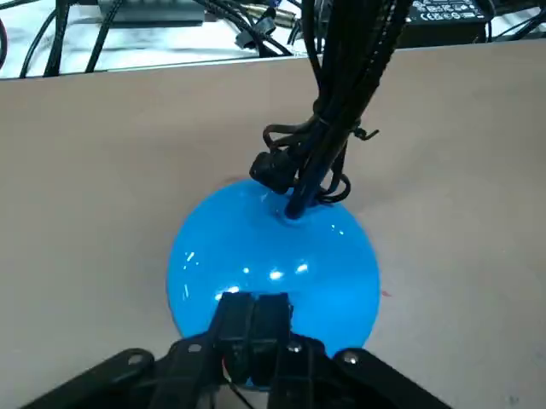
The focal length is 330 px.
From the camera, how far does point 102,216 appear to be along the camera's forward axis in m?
0.219

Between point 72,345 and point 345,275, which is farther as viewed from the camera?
point 345,275

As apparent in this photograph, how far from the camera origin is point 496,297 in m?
0.244

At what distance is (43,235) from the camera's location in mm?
207

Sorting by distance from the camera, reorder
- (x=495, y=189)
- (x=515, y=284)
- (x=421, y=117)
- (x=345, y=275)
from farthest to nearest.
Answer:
1. (x=421, y=117)
2. (x=495, y=189)
3. (x=515, y=284)
4. (x=345, y=275)

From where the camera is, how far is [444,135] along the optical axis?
0.312m

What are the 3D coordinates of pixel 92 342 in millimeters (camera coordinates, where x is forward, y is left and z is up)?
(186, 104, -76)

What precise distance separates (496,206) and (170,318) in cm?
27.7

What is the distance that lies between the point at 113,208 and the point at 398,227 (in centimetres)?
20.9

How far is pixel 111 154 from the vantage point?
9.49 inches

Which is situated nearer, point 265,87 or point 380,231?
point 380,231

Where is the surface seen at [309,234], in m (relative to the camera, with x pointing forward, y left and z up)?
(0.227, -0.023, -0.018)

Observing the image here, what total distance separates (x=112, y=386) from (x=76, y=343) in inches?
4.83

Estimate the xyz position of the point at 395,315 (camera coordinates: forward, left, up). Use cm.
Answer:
(22.4, -8.2, -7.4)

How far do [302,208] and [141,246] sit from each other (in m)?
0.108

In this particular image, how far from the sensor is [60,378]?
6.92 inches

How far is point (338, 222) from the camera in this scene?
23.6cm

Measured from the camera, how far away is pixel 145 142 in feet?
0.822

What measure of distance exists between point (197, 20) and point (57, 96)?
0.506 feet

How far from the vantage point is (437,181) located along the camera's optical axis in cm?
28.5

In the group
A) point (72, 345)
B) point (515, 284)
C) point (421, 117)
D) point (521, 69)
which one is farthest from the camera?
point (521, 69)

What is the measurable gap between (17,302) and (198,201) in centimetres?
12.0

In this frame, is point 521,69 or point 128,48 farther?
point 521,69
